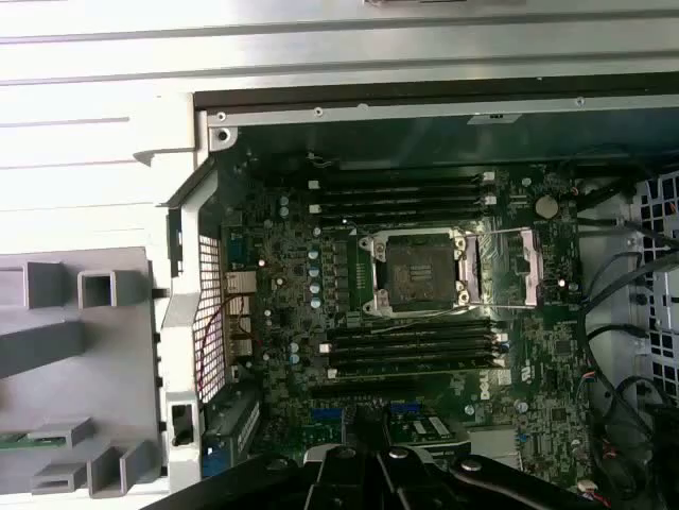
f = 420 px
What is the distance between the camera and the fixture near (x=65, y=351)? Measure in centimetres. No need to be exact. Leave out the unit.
35
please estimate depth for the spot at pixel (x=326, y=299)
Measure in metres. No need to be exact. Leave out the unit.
0.36
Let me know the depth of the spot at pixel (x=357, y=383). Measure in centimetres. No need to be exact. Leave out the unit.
36
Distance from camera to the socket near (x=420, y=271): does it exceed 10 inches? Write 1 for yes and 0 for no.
1
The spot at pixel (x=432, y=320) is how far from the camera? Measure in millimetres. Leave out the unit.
362
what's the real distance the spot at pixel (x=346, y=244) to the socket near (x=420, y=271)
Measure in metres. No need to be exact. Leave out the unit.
0.07
